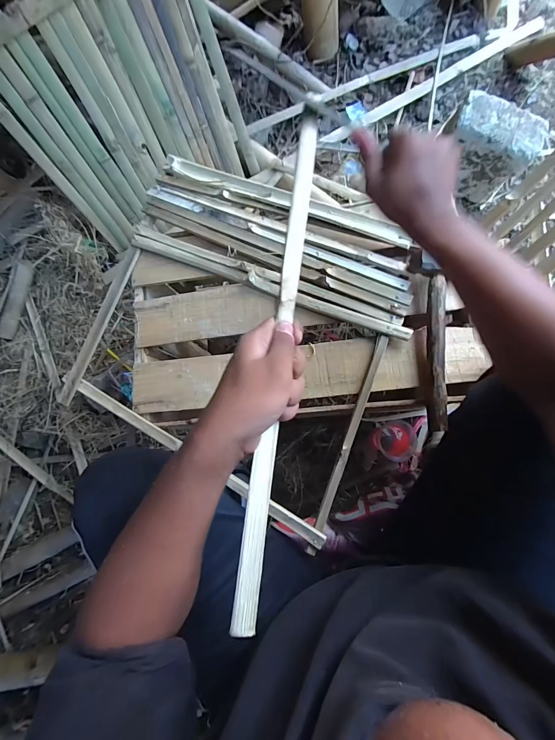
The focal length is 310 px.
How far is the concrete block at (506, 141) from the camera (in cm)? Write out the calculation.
Opposite edges: (480, 89), (480, 206)
Real span ~ 28.5 cm
Span in the image = 206 - 89 = 117 px
Depth = focal length * real span / span in the image = 310 * 28.5 / 117 = 75.5 cm
